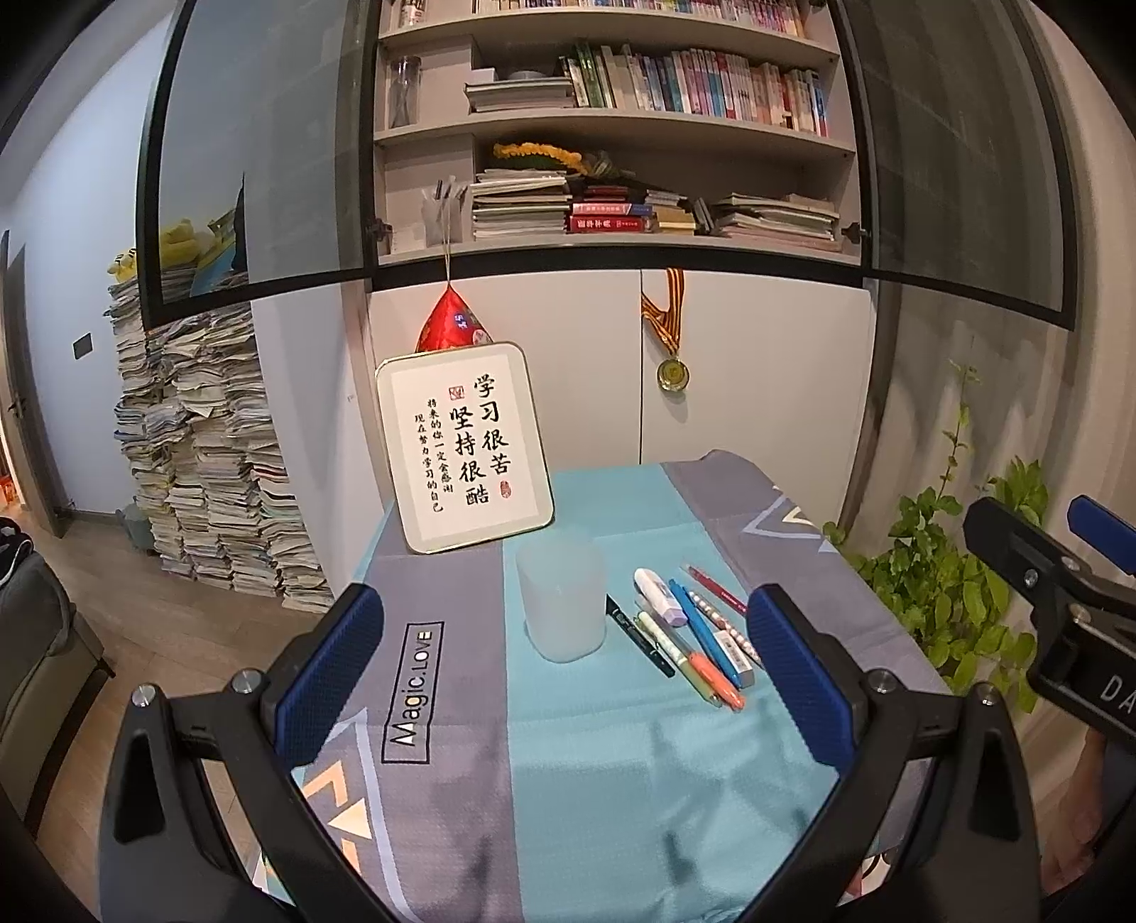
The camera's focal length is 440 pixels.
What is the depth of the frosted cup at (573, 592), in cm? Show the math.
True size ~ 6.8 cm
Endpoints: (523, 604), (606, 585)
Size in pixels = sqrt((606 - 523)**2 + (604 - 585)**2) = 85 px
Depth = focal length * true size / size in pixels = 440 * 6.8 / 85 = 35.2 cm
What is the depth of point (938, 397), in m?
0.653
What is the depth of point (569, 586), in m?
0.317
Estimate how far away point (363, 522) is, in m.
0.867
